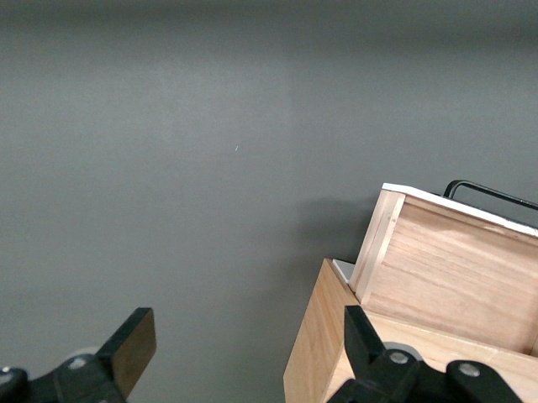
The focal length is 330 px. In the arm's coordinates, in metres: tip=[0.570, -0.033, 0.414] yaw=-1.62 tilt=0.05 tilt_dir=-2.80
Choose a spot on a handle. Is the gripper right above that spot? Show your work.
Handle: pixel (450, 189)
Where the gripper would land: (261, 208)
Offset right in the image ≈ 0.257 m
Offset up in the image ≈ 0.041 m
Image right, in the arm's axes = (cos(yaw), sin(yaw)) = (cos(-1.62), sin(-1.62)) = (-0.049, -0.999)
Image up, in the arm's axes = (-sin(yaw), cos(yaw)) = (0.999, -0.049)
Move = offset right * image right + offset up * image up = 0.257 * (-0.049, -0.999) + 0.041 * (0.999, -0.049) = (0.028, -0.259) m
Target = tip + move = (0.570, -0.033) + (0.028, -0.259) = (0.598, -0.292) m
Length of the move = sqrt(0.028^2 + (-0.259)^2) = 0.261 m
Lined up (within 0.02 m)? 0.261 >= 0.02, so no
